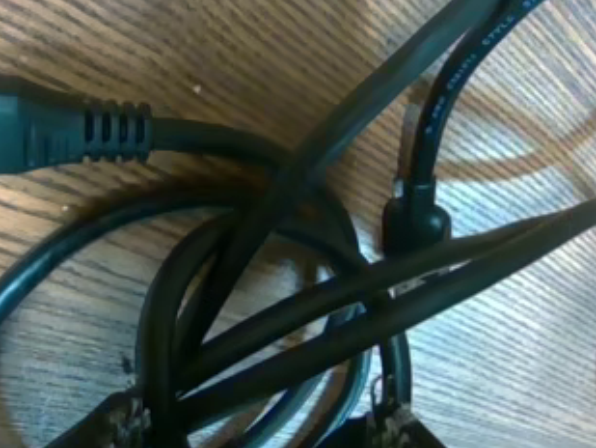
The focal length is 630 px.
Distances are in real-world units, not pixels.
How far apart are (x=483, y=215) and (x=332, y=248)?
0.060m

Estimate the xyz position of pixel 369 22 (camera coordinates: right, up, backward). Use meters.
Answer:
(0.015, 0.041, -0.128)

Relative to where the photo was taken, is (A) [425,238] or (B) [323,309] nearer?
(B) [323,309]

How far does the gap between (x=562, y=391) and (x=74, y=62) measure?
23.3cm

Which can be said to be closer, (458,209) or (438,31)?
(438,31)

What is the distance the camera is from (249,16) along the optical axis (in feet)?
0.375

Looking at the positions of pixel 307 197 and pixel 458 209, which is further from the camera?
pixel 458 209

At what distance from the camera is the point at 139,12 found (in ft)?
0.341

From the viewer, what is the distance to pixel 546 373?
0.246 m

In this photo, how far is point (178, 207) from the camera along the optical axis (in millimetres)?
122

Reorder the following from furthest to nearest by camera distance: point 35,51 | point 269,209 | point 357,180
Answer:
point 357,180
point 269,209
point 35,51

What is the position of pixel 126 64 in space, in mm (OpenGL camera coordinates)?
(-30, 28, -107)

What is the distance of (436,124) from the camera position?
0.473 feet

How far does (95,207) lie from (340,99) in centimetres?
5.6

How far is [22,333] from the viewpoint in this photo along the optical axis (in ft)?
0.398

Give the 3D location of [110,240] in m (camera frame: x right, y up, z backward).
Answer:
(-0.037, -0.003, -0.122)

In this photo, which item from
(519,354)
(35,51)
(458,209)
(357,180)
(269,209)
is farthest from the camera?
(519,354)

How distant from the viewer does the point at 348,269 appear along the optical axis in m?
0.140

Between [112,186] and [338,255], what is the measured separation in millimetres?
51

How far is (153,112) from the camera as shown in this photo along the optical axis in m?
0.113

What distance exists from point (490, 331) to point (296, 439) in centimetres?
7.5

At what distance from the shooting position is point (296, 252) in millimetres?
147

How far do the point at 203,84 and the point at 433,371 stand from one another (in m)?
0.129
